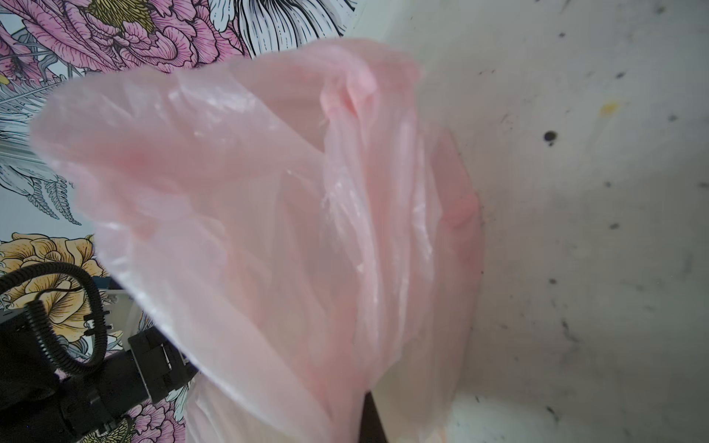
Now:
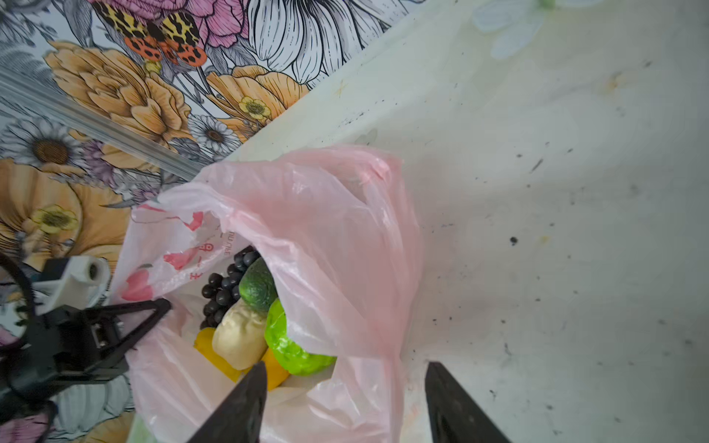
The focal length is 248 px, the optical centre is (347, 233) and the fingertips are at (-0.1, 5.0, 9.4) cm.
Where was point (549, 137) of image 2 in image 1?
out of view
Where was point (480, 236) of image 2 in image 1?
[499, 152]
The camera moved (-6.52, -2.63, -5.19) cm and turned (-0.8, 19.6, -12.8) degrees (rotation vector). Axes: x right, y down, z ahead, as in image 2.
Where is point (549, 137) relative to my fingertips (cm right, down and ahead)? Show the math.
In image 1: out of view, so can't triangulate
Depth ≈ 17.3 cm
Right of the camera ≈ 14.1 cm
Down from the camera ≈ -6.3 cm
From the fingertips = (right, down, depth) - fingertips = (14.1, -6.3, 17.3) - (-0.1, 5.0, 9.4) = (14.2, -11.3, 7.9) cm
Would the fingertips close on that exact spot? no
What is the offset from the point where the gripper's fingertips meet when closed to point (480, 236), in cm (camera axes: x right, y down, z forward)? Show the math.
In image 1: (499, 152)
Lens distortion: small
Corrected for the turn = (499, 152) rotated by (0.8, -19.6, 12.8) degrees = (412, 182)
Shift in x = 412 - 480 = -68 px
Pixels from centre = 412 - 347 = 65 px
Depth = (focal length · move right - pixels from centre · move ahead) / shift = (248 · (-6.52) - 65 · (-5.19)) / (-68) = (-1616.96 - (-337.35)) / (-68) = -1279.61 / (-68) = 18.8 cm
Right of the camera = (x - centre x) · depth / focal length = (480 - 347) · 18.8 / 248 = 10.1 cm
Down from the camera = (y - centre y) · depth / focal length = (236 - 233) · 18.8 / 248 = 0.2 cm
From the fingertips = (right, down, depth) - fingertips = (10.1, 0.2, 18.8) - (-0.1, 5.0, 9.4) = (10.2, -4.8, 9.4) cm
Would the fingertips close on that exact spot? no
